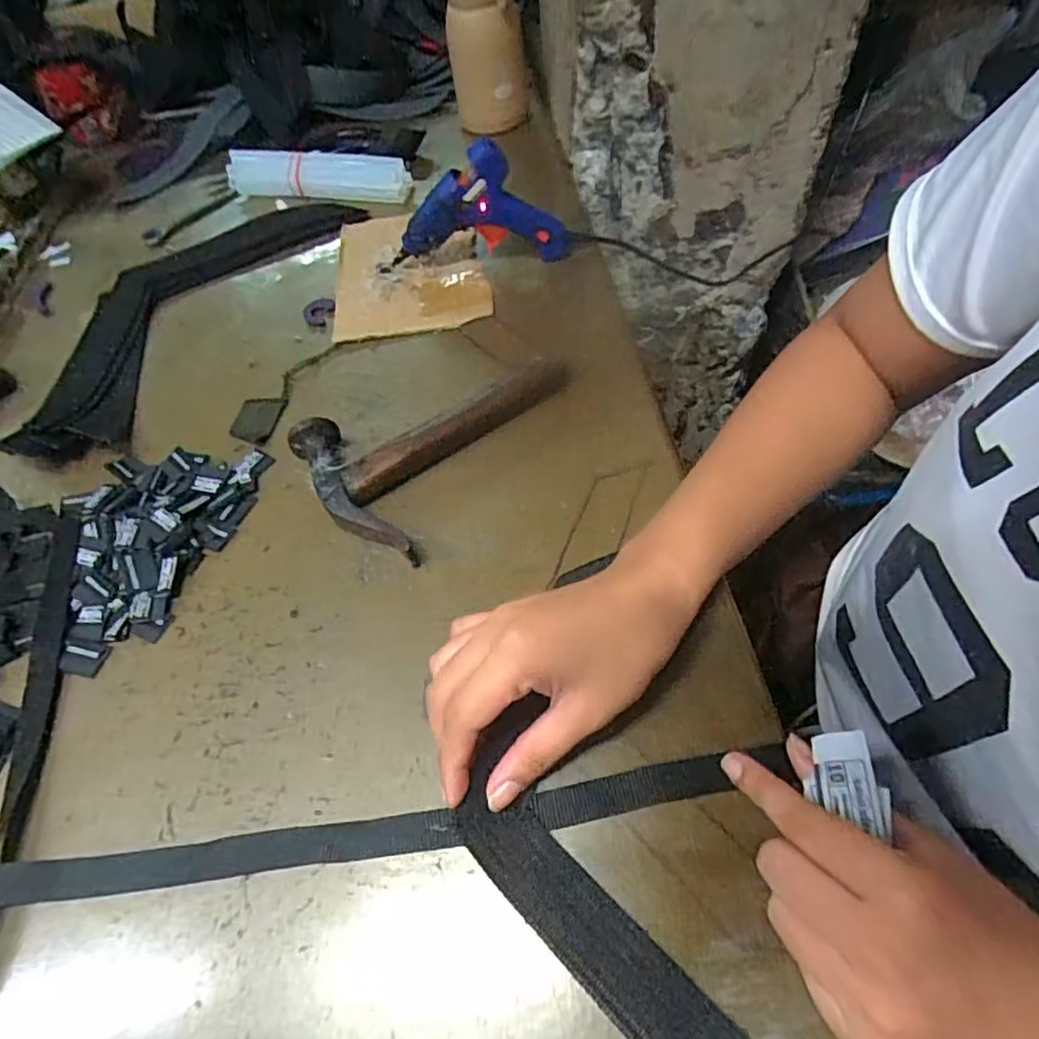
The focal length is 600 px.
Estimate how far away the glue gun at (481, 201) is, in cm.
47.4
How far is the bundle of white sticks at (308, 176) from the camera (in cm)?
59.1
